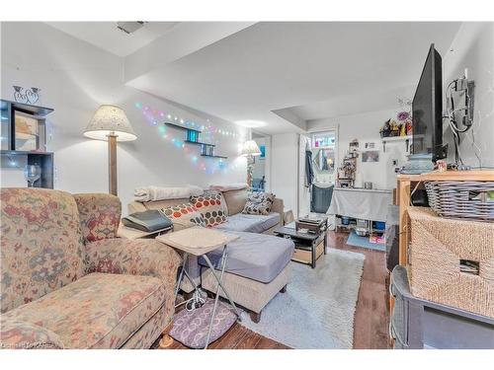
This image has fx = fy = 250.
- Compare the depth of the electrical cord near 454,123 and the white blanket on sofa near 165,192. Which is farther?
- the white blanket on sofa
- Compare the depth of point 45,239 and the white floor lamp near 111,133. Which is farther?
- the white floor lamp near 111,133
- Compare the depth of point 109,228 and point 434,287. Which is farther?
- point 109,228
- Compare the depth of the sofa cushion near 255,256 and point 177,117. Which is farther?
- point 177,117
